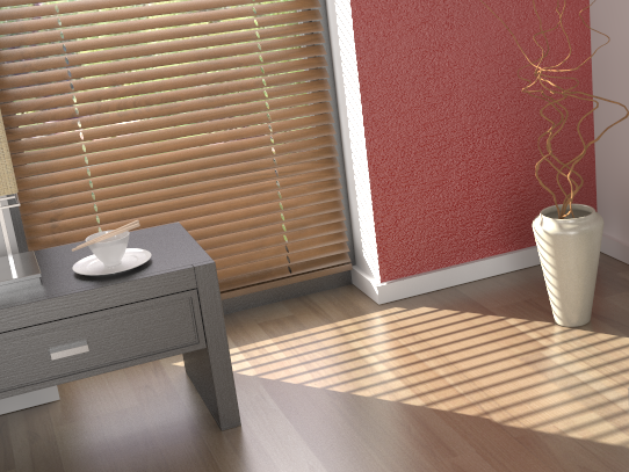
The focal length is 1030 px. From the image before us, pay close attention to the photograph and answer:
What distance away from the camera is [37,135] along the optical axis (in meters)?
2.91

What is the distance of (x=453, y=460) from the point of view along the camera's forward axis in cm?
224

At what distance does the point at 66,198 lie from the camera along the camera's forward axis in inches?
118

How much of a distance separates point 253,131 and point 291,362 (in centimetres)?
72

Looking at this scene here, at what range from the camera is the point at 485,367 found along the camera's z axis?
2.66 m

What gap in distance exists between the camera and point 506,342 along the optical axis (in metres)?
2.79

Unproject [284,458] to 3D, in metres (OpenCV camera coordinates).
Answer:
(-0.07, 0.50, 2.35)

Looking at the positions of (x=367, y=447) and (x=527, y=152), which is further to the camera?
(x=527, y=152)

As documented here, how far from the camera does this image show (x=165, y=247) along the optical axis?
256 centimetres

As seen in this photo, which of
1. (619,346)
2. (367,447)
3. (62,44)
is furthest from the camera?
(62,44)

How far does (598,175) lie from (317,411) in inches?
53.8

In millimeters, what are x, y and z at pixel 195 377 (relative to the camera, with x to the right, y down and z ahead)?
(-307, 369, 2729)

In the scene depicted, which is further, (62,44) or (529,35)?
(529,35)

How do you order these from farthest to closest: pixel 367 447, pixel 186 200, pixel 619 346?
pixel 186 200
pixel 619 346
pixel 367 447

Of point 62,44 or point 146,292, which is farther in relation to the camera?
point 62,44

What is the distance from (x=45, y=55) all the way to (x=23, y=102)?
0.15 m

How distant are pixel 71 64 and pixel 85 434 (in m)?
1.00

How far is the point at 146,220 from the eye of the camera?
3080 mm

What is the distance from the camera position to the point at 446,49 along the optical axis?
120 inches

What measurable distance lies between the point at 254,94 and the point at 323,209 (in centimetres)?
42

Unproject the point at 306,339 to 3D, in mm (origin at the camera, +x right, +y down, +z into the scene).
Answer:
(-20, 298, 2989)

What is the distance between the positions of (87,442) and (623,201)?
1.78 metres

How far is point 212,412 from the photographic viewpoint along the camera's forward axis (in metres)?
2.58
